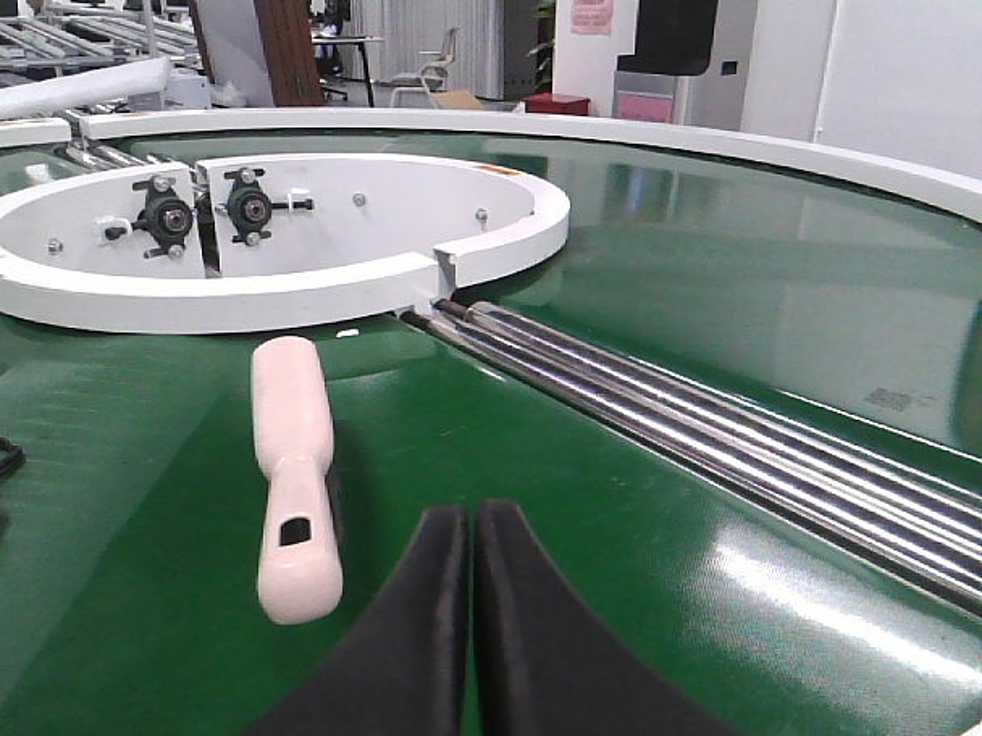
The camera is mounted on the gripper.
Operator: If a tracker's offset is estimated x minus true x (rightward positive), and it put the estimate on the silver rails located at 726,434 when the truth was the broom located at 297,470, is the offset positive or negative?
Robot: positive
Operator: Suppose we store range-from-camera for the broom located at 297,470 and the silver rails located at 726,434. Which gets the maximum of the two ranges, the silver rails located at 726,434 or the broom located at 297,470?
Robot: the silver rails
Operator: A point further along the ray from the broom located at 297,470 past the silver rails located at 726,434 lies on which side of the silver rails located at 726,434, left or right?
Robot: right
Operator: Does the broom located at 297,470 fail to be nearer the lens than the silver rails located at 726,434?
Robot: no
